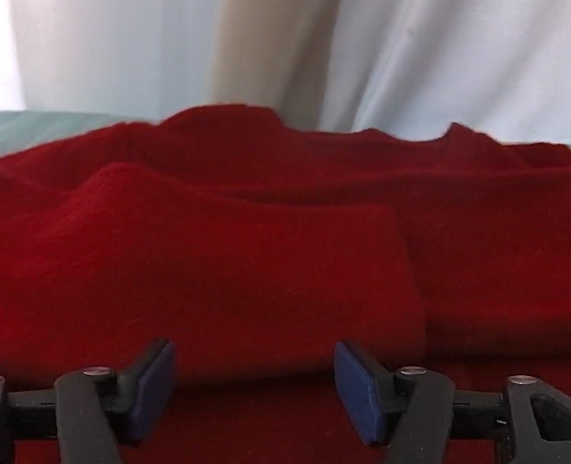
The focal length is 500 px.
Which object lies further away from the lens, pixel column 417, row 205 or pixel column 278, row 24? -> Pixel column 278, row 24.
Can you see whether pixel column 44, row 48 or pixel column 542, row 104 is farther from the camera? -> Pixel column 542, row 104.
Is pixel column 440, row 252 at less than 0.71 m from the camera? -> Yes.
